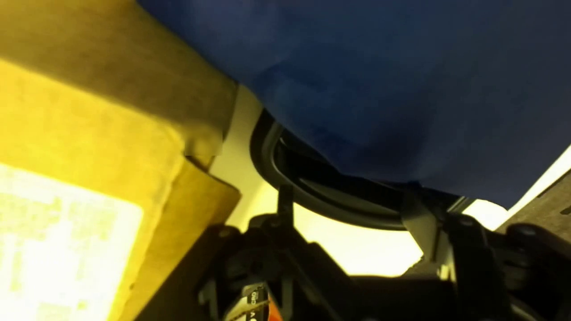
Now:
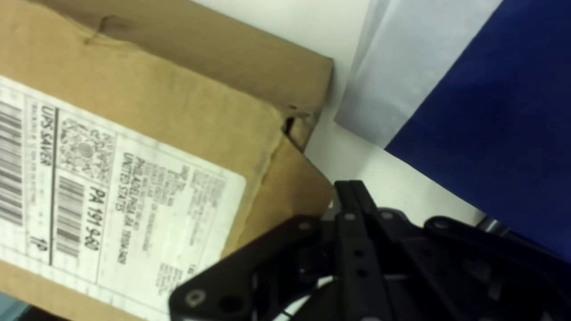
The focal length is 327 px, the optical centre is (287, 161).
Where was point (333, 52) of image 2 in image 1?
out of view
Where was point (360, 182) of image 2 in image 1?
moved
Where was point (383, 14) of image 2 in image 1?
out of view
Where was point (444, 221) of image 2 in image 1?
on the gripper
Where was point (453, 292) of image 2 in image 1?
on the gripper
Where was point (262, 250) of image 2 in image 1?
on the gripper
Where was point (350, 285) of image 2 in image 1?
on the gripper
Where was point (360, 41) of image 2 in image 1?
out of view
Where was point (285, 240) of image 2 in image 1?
on the gripper
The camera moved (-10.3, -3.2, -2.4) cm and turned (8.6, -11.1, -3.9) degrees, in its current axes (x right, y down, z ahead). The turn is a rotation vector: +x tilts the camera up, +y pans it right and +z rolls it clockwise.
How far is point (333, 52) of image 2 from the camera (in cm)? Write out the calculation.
Match in image 1: out of view, so can't triangulate
Depth by eye ≈ 20.8 cm
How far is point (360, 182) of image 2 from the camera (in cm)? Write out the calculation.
Match in image 1: it moved, so can't triangulate
Depth by eye ≈ 16.2 cm
